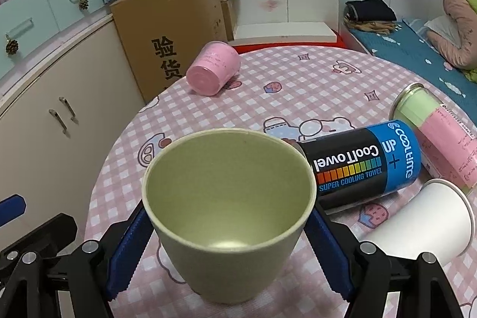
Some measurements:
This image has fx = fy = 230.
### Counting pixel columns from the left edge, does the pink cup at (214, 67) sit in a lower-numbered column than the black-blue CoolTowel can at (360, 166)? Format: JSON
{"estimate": "yes"}

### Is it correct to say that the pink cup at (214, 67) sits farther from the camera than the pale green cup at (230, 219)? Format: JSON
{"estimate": "yes"}

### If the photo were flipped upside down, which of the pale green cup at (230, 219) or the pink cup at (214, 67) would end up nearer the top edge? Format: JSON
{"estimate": "the pale green cup"}

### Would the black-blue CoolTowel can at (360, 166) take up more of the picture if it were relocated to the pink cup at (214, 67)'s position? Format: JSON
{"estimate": "no"}

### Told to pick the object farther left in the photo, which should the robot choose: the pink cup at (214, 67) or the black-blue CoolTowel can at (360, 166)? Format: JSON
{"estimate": "the pink cup"}

